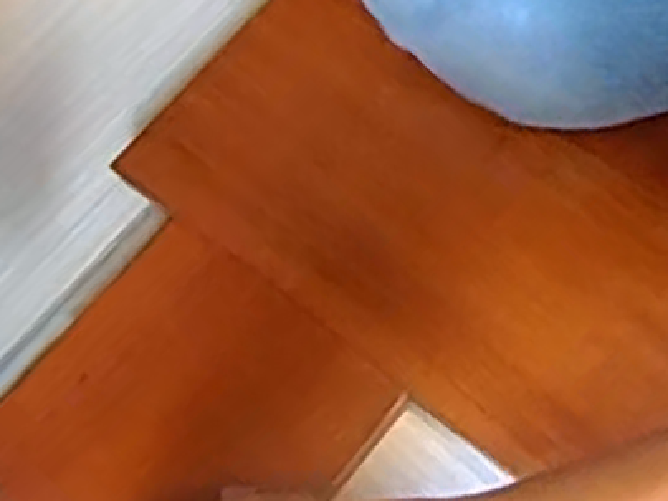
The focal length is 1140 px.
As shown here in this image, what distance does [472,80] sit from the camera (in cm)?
43.5

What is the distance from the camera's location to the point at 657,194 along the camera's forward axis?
1.460 ft

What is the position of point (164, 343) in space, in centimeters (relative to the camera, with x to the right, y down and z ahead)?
(-6.6, 3.6, 45.5)

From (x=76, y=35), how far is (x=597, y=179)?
257 millimetres

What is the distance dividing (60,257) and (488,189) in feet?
0.613

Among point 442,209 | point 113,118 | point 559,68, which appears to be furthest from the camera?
point 113,118

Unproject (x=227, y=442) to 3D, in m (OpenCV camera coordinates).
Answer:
(-0.040, 0.072, 0.437)

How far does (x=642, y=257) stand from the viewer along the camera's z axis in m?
0.435

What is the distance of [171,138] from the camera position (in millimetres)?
491

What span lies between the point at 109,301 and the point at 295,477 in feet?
0.345

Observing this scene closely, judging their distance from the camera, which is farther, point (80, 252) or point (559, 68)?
point (80, 252)

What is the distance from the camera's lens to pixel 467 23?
0.416m

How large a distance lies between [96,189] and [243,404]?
130 mm

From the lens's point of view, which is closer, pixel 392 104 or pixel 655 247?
pixel 655 247

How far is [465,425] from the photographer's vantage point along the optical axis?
421mm

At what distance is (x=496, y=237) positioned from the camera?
45.3 centimetres

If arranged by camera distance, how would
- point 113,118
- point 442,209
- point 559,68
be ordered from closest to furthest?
point 559,68
point 442,209
point 113,118

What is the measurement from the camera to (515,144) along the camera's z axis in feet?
1.539

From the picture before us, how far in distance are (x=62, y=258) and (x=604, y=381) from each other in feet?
0.779

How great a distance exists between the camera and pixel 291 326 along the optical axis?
0.451 m

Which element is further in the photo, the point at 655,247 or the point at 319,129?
the point at 319,129

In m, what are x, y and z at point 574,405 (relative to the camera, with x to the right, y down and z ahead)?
(0.088, 0.057, 0.414)

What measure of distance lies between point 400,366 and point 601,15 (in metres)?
0.151
